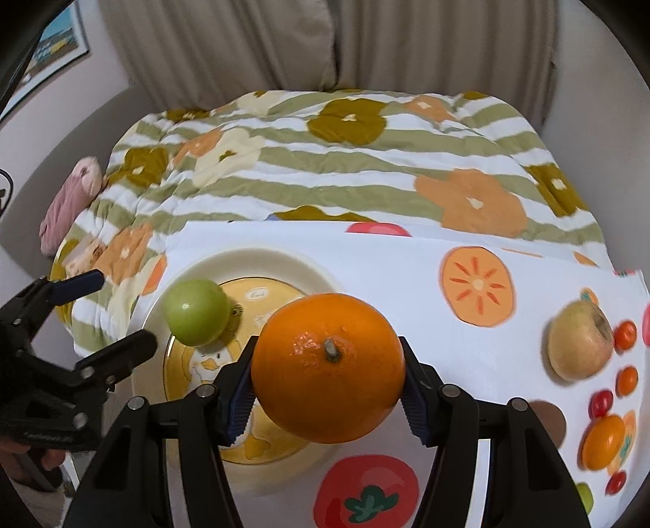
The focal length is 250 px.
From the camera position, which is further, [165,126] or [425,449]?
[165,126]

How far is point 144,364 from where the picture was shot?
0.168 m

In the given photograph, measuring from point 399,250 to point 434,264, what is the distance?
3.6 cm

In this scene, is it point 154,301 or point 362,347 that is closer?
point 362,347

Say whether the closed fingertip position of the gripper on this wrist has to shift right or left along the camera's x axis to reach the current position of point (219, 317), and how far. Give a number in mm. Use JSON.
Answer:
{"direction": "left", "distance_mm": 79}

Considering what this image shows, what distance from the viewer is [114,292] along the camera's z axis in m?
0.473

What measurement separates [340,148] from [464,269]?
0.553 meters

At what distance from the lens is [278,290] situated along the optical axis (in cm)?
21.1

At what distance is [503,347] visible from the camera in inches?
6.51

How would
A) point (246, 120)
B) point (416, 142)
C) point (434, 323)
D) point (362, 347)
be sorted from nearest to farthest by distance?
point (362, 347) < point (434, 323) < point (416, 142) < point (246, 120)

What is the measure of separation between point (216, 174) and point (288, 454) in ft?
2.356

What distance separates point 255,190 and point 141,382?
20.93 inches

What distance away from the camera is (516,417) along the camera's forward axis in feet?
0.166

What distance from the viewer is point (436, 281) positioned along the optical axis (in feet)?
0.675

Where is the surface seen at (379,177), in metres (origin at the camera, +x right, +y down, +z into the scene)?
(0.125, -0.231, 0.535)

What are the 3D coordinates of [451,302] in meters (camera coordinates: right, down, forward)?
(0.108, 0.021, 0.194)

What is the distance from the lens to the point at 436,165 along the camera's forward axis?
53.5 cm

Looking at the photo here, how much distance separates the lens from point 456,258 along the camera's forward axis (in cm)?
21.5

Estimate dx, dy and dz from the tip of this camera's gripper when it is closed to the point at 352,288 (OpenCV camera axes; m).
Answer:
(0.022, -0.027, 0.083)

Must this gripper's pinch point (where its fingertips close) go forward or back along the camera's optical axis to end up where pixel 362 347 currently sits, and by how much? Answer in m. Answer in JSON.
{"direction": "back", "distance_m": 0.047}

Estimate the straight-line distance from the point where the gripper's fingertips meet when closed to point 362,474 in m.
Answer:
0.108

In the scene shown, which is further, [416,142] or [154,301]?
[416,142]

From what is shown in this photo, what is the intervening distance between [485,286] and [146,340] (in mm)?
262

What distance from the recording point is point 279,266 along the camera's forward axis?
8.07 inches

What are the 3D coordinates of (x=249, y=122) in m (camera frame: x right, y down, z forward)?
(-0.271, -0.555, 0.738)

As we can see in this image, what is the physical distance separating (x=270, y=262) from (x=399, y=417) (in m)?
0.160

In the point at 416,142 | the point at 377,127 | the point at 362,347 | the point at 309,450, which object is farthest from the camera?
the point at 377,127
